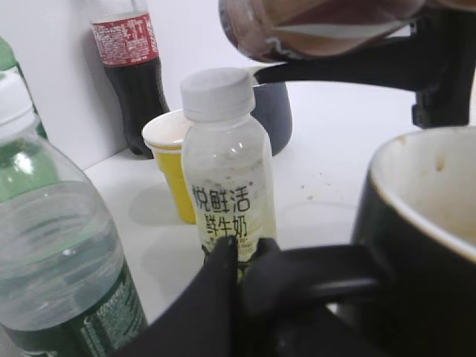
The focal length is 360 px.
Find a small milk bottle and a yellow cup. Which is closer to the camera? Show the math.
Small milk bottle: at (227, 171), depth ≈ 19.9 cm
Yellow cup: at (175, 159), depth ≈ 28.5 cm
Comparison: 19.9 < 28.5
Closer: small milk bottle
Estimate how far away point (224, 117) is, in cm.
19.0
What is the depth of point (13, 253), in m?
0.141
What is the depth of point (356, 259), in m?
0.069
